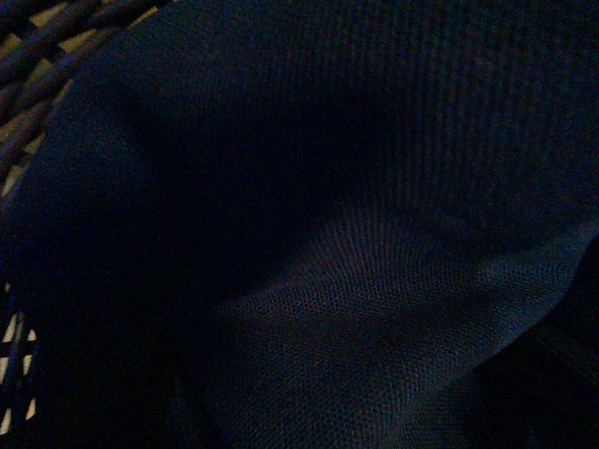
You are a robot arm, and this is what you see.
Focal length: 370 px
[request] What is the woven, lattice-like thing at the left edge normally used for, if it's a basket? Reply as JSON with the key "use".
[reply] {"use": "holding or storing things"}
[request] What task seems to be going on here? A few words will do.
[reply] Possibly handling fabric in a basket
[request] Could you check if the spot @ (355, 281) is closer to the camera than 50 millimetres?
[reply] nope
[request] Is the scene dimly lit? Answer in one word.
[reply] Yes
